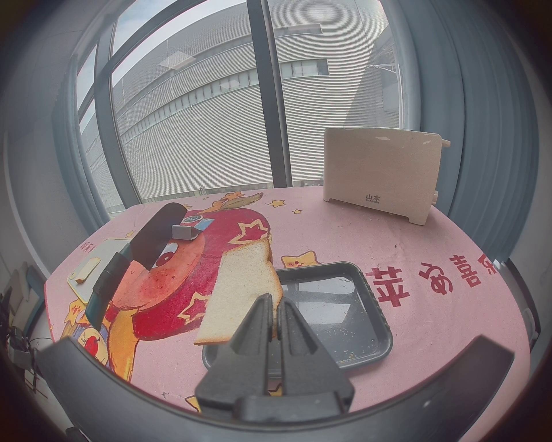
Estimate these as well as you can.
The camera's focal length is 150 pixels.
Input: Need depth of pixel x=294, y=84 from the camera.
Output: around 58.5cm
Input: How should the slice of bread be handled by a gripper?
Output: Hold it gently by the edge so it doesn't get squashed or torn.
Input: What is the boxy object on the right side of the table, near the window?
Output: A toaster
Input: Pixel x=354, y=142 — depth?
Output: around 23.0cm
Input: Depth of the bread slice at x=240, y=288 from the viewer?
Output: around 9.6cm
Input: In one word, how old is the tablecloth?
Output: Unknown
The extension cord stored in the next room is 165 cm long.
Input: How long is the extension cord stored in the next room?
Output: 165 cm
